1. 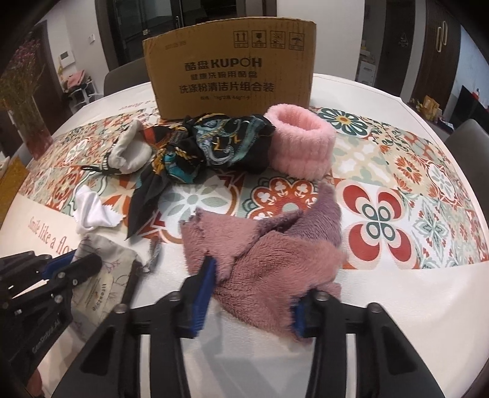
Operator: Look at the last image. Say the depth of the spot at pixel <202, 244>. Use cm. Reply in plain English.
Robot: I'd say 12.4 centimetres.
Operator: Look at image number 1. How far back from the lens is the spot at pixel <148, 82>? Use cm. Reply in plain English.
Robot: 51.8 centimetres or so.
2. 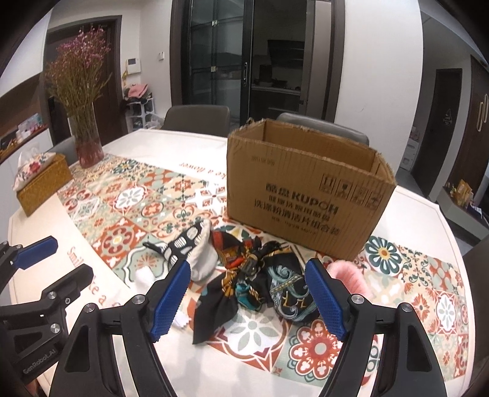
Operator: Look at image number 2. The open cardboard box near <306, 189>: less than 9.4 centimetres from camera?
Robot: No
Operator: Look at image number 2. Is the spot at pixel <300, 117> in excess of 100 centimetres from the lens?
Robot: No
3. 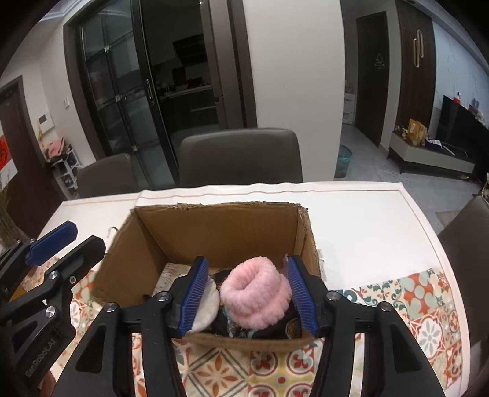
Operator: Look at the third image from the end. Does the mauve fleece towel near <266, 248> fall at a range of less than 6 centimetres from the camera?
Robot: No
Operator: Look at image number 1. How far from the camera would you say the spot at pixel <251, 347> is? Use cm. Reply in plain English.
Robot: Approximately 10.1 centimetres.
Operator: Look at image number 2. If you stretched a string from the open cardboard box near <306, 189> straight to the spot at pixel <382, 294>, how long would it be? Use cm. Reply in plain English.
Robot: Around 20.7 centimetres, point to point.
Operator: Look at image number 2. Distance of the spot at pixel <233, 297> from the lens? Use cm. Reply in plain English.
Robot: Roughly 20.9 centimetres from the viewpoint.
